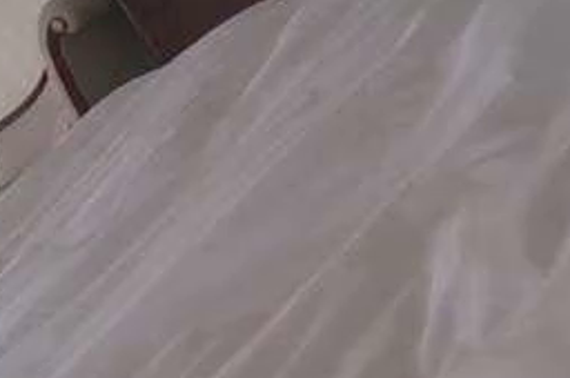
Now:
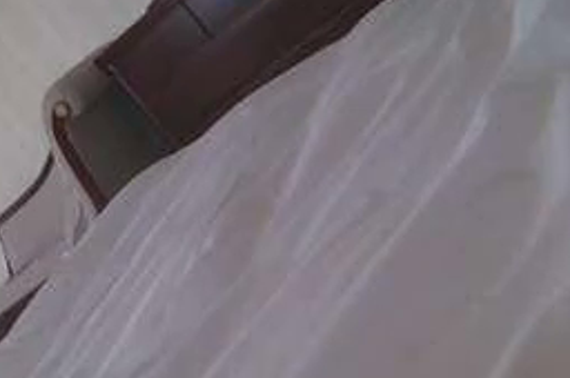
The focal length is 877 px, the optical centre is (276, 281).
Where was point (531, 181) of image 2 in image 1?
[437, 76]
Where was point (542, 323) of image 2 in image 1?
[412, 183]
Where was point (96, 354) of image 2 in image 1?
[52, 231]
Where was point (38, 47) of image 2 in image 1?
out of view
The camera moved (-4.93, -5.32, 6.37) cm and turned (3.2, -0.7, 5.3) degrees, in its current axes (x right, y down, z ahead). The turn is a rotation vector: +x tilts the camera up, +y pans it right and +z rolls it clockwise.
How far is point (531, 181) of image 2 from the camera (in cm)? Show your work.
Match in image 1: (437, 76)
Lens distortion: small
Corrected for the turn = (437, 76) rotated by (-3.2, 0.7, -5.3) degrees = (429, 112)
Shift in x = 429 - 531 = -102 px
Pixels from centre = 429 - 276 = 153 px
Depth = (focal length × move right - pixels from centre × move ahead) / shift = (877 × (-4.93) - 153 × 6.37) / (-102) = (-4323.61 - 974.61) / (-102) = -5298.22 / (-102) = 51.9 cm
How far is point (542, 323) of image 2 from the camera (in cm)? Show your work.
Match in image 1: (412, 183)
Lens distortion: small
Corrected for the turn = (412, 183) rotated by (-3.2, 0.7, -5.3) degrees = (415, 220)
Shift in x = 415 - 542 = -127 px
Pixels from centre = 415 - 276 = 139 px
Depth = (focal length × move right - pixels from centre × move ahead) / shift = (877 × (-4.93) - 139 × 6.37) / (-127) = (-4323.61 - 885.43) / (-127) = -5209.04 / (-127) = 41.0 cm
